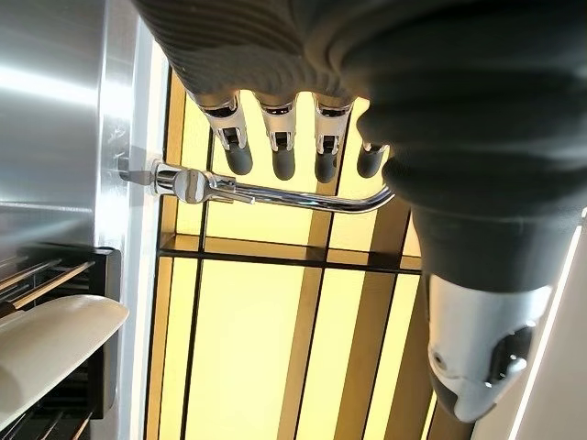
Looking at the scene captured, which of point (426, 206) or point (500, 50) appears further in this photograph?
point (426, 206)

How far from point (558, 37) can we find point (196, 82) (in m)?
0.086

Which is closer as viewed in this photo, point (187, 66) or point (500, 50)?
point (500, 50)

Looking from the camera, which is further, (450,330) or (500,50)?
(450,330)

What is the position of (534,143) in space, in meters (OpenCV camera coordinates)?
(0.039, -0.016, 0.048)

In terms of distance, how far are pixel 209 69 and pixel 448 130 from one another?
0.065m

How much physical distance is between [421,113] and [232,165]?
159mm

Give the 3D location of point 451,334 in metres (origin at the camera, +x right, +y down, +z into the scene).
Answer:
(0.039, 0.025, 0.075)

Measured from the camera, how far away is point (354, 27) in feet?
0.169

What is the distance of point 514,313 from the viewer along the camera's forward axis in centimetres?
6.5

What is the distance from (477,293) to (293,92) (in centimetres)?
7.8

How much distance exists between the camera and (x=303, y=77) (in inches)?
3.17

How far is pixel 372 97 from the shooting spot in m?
0.062

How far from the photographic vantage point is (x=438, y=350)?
0.081 m

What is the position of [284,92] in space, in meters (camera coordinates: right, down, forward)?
(-0.005, -0.046, 0.091)

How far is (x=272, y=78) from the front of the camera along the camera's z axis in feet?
0.262

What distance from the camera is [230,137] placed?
0.160 metres

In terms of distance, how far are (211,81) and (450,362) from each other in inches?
4.17

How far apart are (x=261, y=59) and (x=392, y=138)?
4.0 cm

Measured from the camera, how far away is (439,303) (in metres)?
0.074

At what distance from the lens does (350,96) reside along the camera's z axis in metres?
0.111
